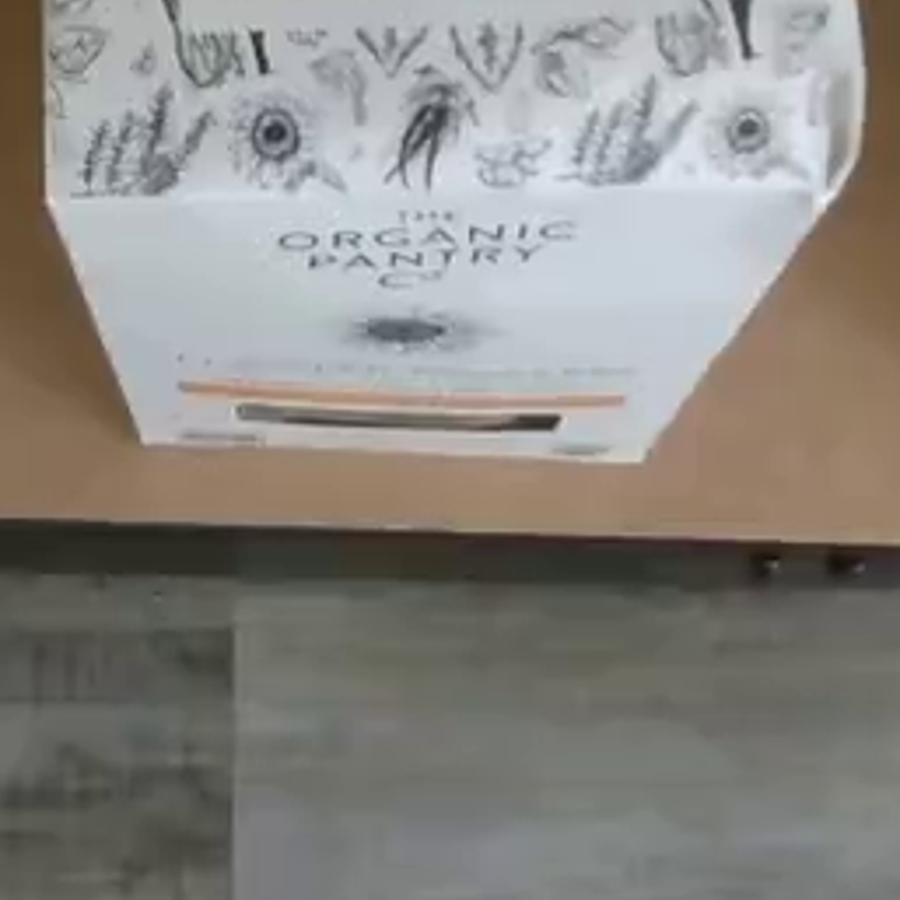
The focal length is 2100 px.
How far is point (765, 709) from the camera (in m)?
0.563
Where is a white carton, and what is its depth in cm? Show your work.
Location: (457, 117)
Edge pixels: (50, 128), (855, 139)
Span in the image = √((855 − 50)² + (139 − 128)²) = 805 px
Physical span ≈ 12.2 cm
Depth = focal length × physical span ÷ span in the image = 2100 × 12.2 ÷ 805 = 31.8 cm
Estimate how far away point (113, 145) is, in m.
0.322
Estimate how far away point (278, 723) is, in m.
0.568
